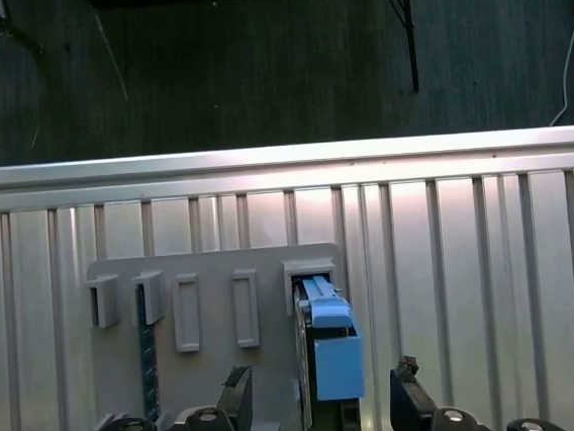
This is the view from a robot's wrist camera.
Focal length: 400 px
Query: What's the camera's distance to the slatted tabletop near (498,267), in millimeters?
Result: 327
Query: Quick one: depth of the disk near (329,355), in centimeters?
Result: 17.2
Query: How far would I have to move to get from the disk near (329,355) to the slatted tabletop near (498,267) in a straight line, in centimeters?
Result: 22.2
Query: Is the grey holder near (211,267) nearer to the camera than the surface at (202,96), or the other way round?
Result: grey holder near (211,267)
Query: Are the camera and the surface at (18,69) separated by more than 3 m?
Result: No
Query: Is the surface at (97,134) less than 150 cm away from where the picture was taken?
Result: Yes
